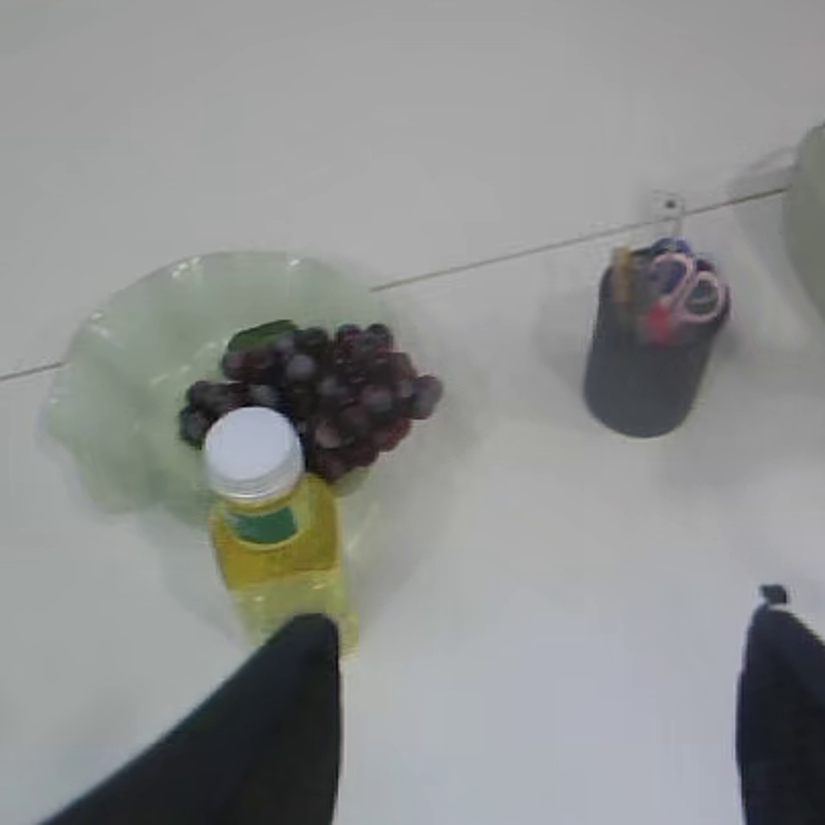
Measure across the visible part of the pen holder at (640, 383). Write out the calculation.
Real size ≈ 7.4 cm
Edge pixels: (592, 344), (701, 378)
Size in pixels = sqrt((701 - 592)^2 + (378 - 344)^2) = 114 px
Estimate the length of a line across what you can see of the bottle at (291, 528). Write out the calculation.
Real size ≈ 5.8 cm
Edge pixels: (213, 541), (336, 522)
Size in pixels = sqrt((336 - 213)^2 + (541 - 522)^2) = 124 px
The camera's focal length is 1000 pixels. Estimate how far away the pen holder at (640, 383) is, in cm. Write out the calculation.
Distance = focal length * real size / size in pixels = 1000 * 7.4 / 114 = 64.9 cm
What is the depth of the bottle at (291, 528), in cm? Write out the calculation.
Distance = focal length * real size / size in pixels = 1000 * 5.8 / 124 = 46.8 cm
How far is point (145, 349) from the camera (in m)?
0.682
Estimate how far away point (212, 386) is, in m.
0.640
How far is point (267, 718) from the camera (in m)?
0.091
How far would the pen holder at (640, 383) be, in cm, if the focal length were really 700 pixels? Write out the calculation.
Distance = focal length * real size / size in pixels = 700 * 7.4 / 114 = 45.4 cm
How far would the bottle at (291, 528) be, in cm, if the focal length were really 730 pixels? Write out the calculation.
Distance = focal length * real size / size in pixels = 730 * 5.8 / 124 = 34.1 cm
